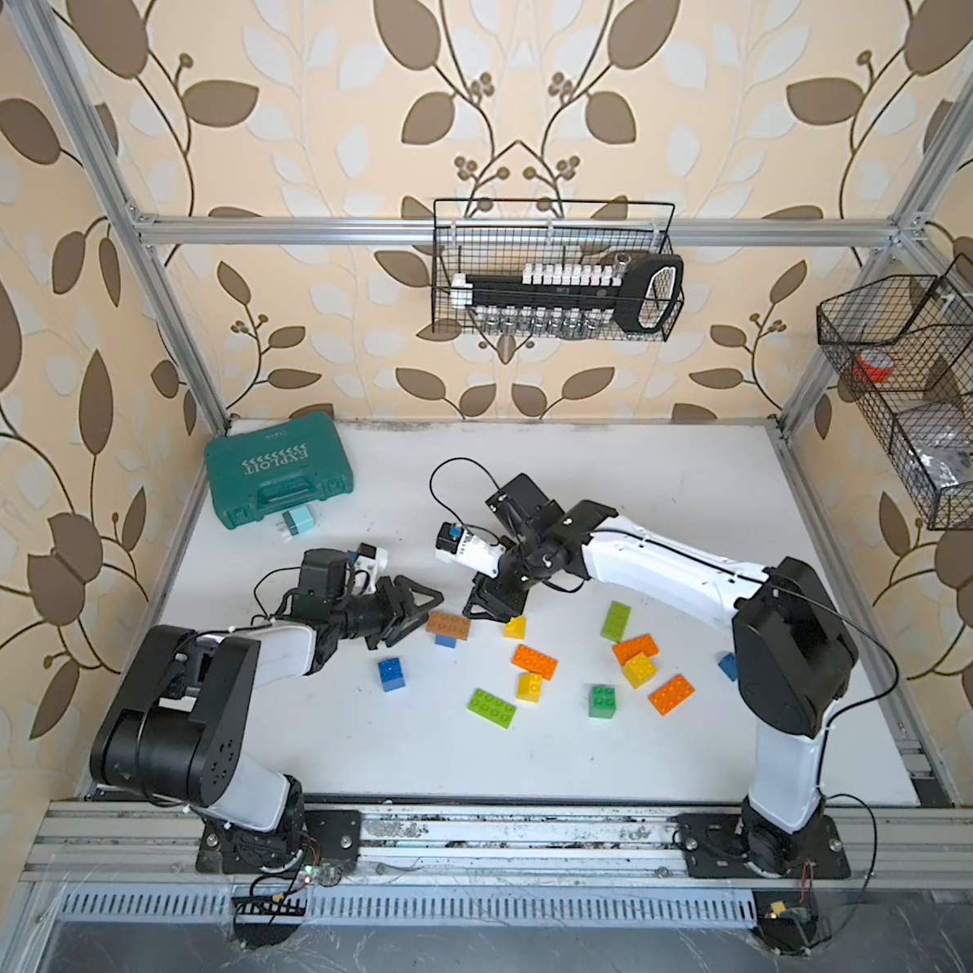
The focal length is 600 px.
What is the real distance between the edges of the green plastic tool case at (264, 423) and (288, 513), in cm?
19.3
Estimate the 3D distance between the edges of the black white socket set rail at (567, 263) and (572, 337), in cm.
11.0
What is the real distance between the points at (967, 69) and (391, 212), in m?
0.797
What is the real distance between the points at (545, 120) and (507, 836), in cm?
95.9
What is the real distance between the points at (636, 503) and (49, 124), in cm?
105.0
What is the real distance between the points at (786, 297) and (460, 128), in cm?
62.5
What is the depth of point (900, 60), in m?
0.775
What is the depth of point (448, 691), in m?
0.890
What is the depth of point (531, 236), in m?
0.927
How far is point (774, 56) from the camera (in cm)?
77.0
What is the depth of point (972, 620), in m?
0.830
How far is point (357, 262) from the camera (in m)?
0.992
